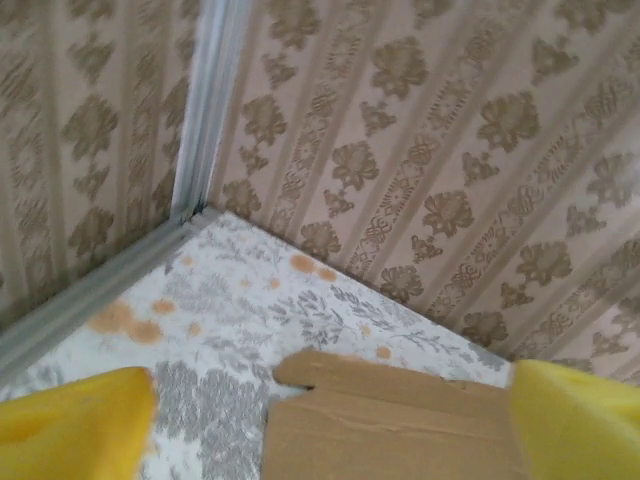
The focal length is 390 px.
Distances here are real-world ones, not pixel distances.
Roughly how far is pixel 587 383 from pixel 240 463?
33.9 cm

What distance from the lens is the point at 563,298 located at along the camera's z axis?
524mm

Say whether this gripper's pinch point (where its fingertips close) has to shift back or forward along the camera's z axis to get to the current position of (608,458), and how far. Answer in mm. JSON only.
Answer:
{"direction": "back", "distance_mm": 32}

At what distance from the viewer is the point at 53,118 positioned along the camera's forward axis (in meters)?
0.34

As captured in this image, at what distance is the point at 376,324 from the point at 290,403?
0.581 feet

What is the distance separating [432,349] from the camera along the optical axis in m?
0.53

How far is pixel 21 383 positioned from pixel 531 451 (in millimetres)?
403

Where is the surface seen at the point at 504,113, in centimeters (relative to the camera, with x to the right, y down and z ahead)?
(20.6, -14.5, 44.0)

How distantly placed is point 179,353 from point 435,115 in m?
0.40

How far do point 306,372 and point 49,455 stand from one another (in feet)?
1.28

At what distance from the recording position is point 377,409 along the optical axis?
16.86 inches

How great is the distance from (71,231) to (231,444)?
28.8 cm

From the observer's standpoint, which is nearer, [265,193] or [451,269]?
[451,269]

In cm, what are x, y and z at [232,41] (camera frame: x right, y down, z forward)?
(-11.5, -25.3, 49.1)

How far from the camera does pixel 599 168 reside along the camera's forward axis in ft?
1.43

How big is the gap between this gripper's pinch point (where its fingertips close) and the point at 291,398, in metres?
0.34

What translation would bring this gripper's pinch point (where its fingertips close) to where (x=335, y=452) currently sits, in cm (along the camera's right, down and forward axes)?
(1.0, 17.2, 28.3)

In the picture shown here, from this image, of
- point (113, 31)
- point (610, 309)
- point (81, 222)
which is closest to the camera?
point (113, 31)

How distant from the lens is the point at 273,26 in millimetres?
476

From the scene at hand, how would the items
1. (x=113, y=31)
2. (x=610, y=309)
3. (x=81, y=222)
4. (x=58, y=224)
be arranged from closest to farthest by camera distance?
(x=113, y=31) → (x=58, y=224) → (x=81, y=222) → (x=610, y=309)

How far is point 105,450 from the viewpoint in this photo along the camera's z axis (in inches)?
3.01

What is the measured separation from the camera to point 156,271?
1.560 feet

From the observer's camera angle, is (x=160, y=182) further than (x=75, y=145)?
Yes

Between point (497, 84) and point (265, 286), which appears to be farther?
point (265, 286)

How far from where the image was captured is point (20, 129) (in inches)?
12.62

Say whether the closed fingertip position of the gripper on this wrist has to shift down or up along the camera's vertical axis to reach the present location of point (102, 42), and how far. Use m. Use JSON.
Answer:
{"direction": "up", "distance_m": 0.216}

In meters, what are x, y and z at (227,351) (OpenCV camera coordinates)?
(-0.104, 0.121, 0.423)
